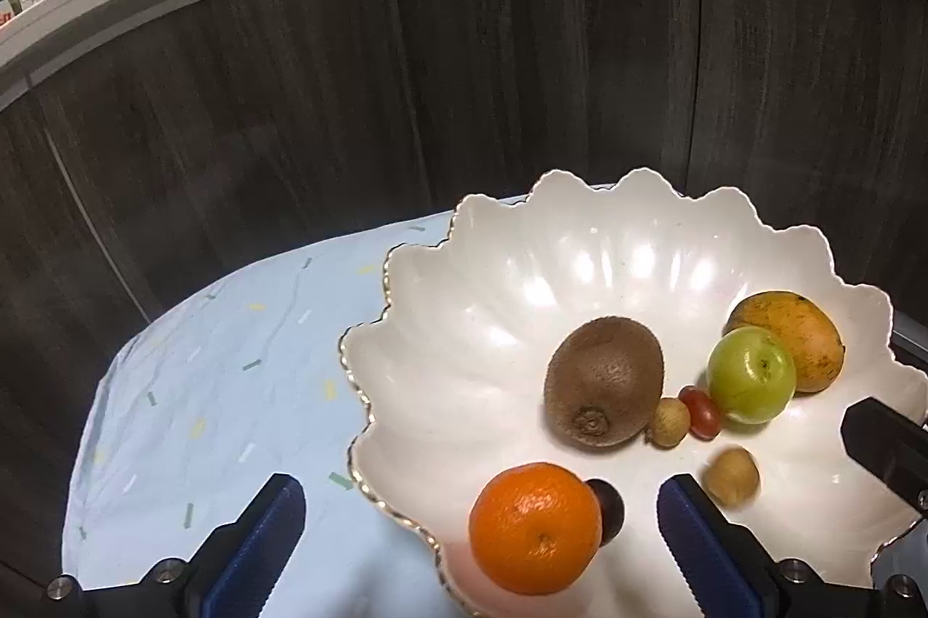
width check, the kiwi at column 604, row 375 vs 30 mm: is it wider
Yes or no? Yes
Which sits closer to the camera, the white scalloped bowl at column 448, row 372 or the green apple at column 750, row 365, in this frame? green apple
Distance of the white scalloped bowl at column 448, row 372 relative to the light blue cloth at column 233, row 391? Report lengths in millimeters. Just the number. 153
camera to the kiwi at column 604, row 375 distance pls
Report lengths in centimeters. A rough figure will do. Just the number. 18
